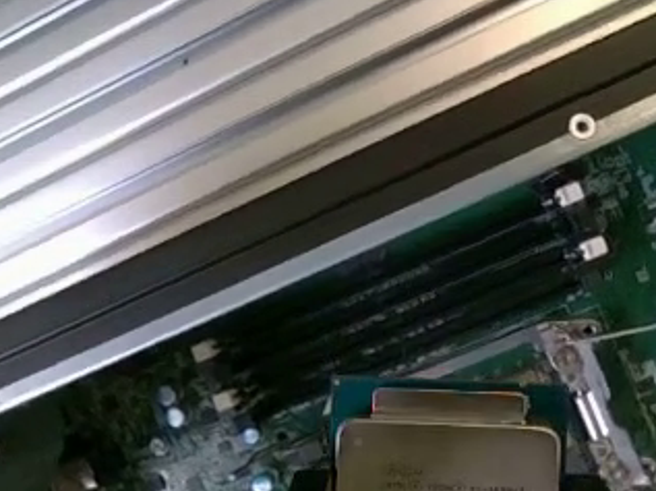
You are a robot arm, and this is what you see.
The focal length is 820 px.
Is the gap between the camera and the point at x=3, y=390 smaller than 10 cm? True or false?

False

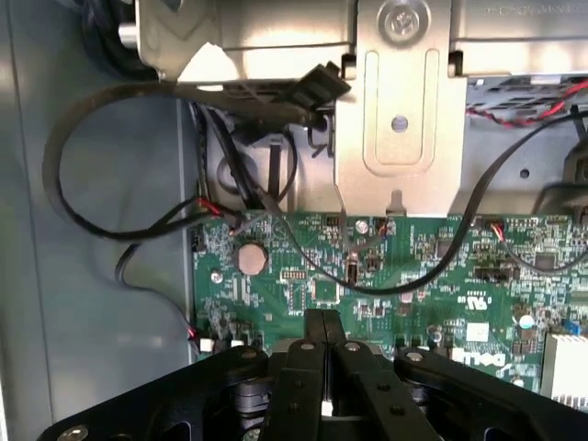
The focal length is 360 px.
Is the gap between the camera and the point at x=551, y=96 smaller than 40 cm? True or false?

True

